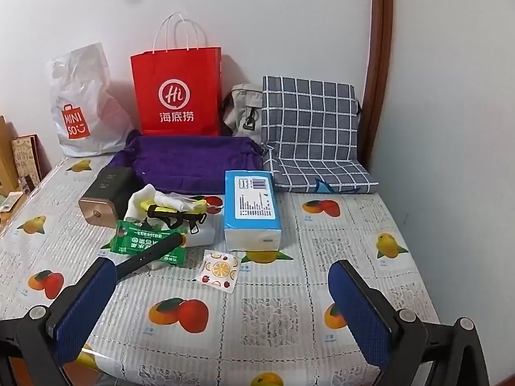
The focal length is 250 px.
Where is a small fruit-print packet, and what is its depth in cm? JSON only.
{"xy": [218, 272], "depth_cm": 36.9}
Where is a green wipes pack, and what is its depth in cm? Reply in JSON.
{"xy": [131, 239], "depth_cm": 37.7}
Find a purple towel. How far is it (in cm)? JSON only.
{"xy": [178, 164], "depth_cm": 62.2}
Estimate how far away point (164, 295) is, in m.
0.338
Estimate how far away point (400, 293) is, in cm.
30.8
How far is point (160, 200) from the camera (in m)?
0.385
